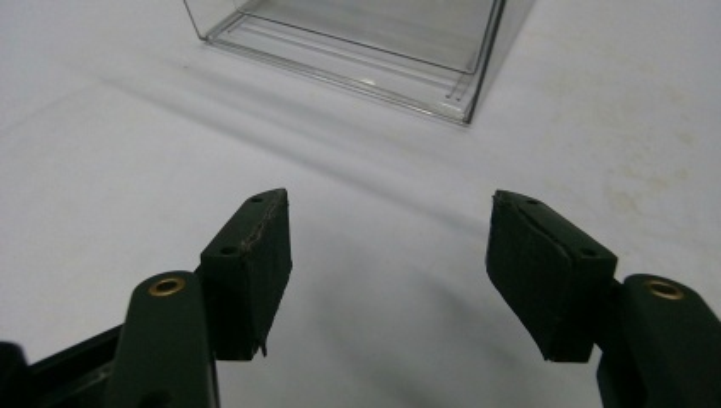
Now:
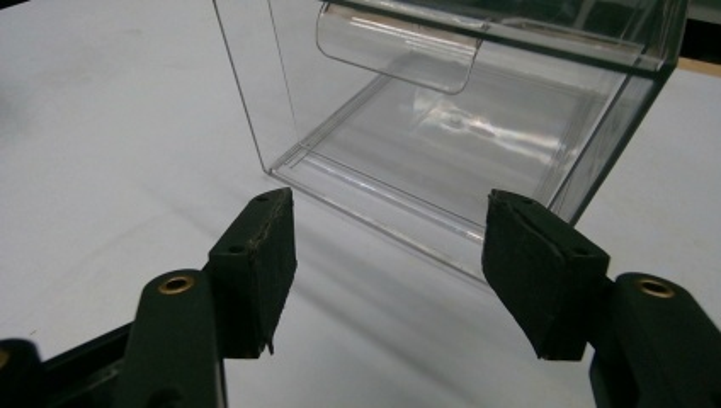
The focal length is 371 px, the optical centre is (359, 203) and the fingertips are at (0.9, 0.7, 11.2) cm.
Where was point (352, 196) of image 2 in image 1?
[299, 54]
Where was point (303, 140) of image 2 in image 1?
[241, 6]
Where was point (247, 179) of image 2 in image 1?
[183, 49]
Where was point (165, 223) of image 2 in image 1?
[95, 93]
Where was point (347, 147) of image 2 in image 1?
[289, 9]
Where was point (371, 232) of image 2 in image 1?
[316, 83]
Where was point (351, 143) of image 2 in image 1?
[292, 6]
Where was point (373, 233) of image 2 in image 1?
[318, 84]
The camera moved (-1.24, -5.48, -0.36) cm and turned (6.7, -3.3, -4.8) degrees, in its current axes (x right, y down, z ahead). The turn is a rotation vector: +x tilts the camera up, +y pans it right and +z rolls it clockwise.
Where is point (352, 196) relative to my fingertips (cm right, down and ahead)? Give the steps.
Match in image 1: (299, 54)
Lens distortion: small
Without the rotation = (299, 54) rotated by (-6.7, 3.3, 4.8) degrees = (333, 100)
Disparity in y = 100 - 196 = -96 px
Pixels from centre = 100 - 203 = -103 px
Depth = (focal length * move down - pixels from centre * move ahead) / disparity = (371 * (-5.48) - (-103) * (-0.36)) / (-96) = (-2033.08 - 37.08) / (-96) = -2070.16 / (-96) = 21.6 cm
Right of the camera = (x - centre x) * depth / focal length = (352 - 359) * 21.6 / 371 = -0.4 cm
Down from the camera = (y - centre y) * depth / focal length = (196 - 203) * 21.6 / 371 = -0.4 cm
From the fingertips = (right, down, depth) - fingertips = (-0.4, -0.4, 21.6) - (0.9, 0.7, 11.2) = (-1.3, -1.1, 10.4) cm
Between the fingers? no
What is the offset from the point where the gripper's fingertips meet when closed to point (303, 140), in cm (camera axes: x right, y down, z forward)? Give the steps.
Match in image 1: (241, 6)
Lens distortion: small
Without the rotation = (241, 6) rotated by (-6.7, 3.3, 4.8) degrees = (284, 53)
Disparity in y = 53 - 140 = -87 px
Pixels from centre = 53 - 203 = -150 px
Depth = (focal length * move down - pixels from centre * move ahead) / disparity = (371 * (-5.48) - (-150) * (-0.36)) / (-87) = (-2033.08 - 54) / (-87) = -2087.08 / (-87) = 24.0 cm
Right of the camera = (x - centre x) * depth / focal length = (303 - 359) * 24.0 / 371 = -3.6 cm
Down from the camera = (y - centre y) * depth / focal length = (140 - 203) * 24.0 / 371 = -4.1 cm
From the fingertips = (right, down, depth) - fingertips = (-3.6, -4.1, 24.0) - (0.9, 0.7, 11.2) = (-4.5, -4.8, 12.8) cm
Between the fingers? no
